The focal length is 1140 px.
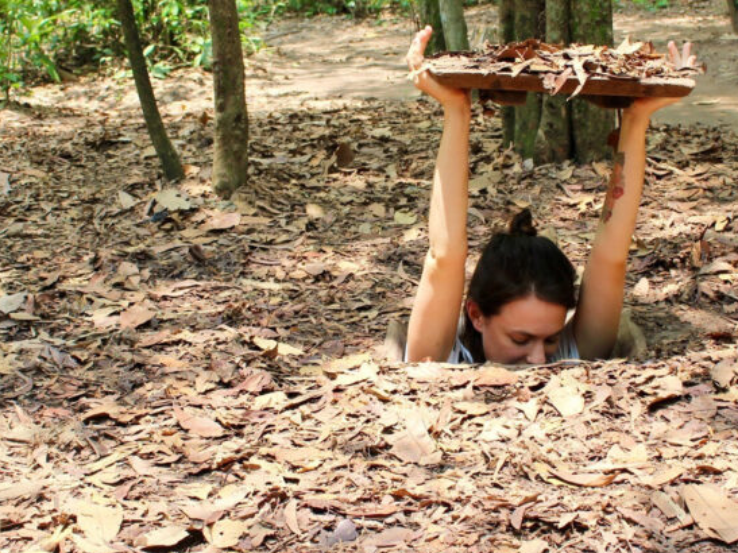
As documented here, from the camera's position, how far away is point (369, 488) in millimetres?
3074

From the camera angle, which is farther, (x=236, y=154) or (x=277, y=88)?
(x=277, y=88)

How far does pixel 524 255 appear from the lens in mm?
3651

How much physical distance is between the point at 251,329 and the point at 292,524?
144 centimetres

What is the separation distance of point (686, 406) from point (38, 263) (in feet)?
10.0

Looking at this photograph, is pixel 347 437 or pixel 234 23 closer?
pixel 347 437

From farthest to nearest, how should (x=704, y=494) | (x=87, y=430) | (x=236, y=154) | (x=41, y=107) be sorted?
(x=41, y=107), (x=236, y=154), (x=87, y=430), (x=704, y=494)

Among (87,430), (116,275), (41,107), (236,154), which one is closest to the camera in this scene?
(87,430)

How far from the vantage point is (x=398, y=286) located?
4828 millimetres

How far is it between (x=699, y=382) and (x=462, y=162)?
39.6 inches

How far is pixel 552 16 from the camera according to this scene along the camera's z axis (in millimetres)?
6129

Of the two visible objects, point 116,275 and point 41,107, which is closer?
point 116,275

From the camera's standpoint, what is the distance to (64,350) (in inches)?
163

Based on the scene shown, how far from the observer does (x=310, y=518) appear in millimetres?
2958

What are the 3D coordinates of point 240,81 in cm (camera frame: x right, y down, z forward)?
(-66, -100, 581)

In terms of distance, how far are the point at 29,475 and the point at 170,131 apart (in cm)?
491

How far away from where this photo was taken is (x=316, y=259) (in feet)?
16.9

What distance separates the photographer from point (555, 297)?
146 inches

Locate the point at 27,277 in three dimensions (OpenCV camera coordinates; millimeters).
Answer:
(-1492, 2, 4976)

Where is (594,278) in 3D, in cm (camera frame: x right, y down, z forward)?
(77, 1, 387)

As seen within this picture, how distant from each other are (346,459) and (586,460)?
669mm

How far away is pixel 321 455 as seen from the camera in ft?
10.7

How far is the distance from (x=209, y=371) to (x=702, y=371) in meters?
1.62
